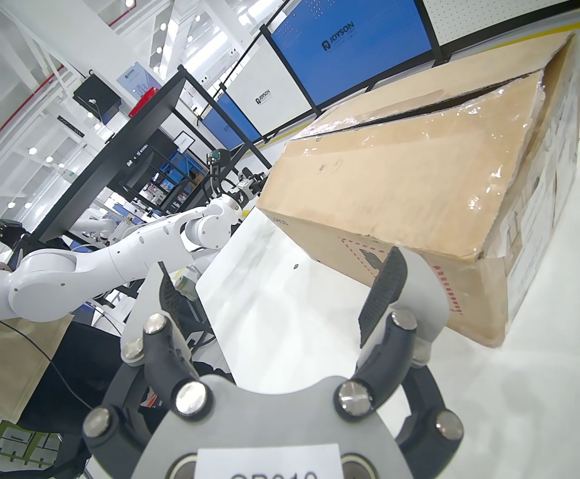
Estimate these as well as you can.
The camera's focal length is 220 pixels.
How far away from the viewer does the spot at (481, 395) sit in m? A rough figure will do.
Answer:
Close to 0.19 m.
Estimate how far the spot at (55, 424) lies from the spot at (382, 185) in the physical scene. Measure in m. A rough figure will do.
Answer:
The distance is about 1.02 m.
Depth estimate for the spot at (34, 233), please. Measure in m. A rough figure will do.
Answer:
It's about 0.64 m away.
